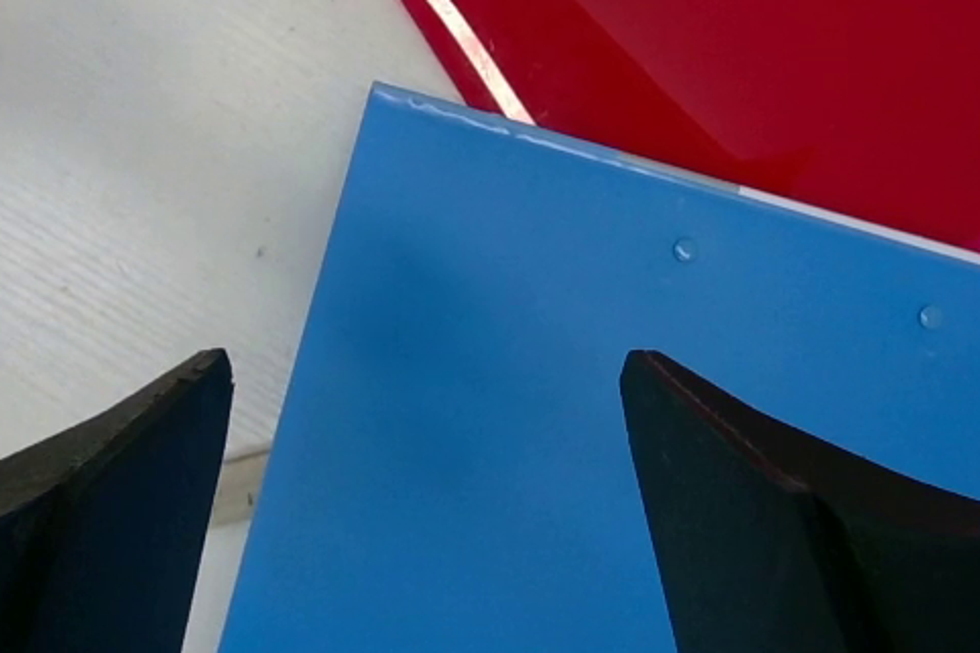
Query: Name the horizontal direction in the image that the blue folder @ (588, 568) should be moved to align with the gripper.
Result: Left
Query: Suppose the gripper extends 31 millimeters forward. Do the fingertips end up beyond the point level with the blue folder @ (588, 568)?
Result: Yes
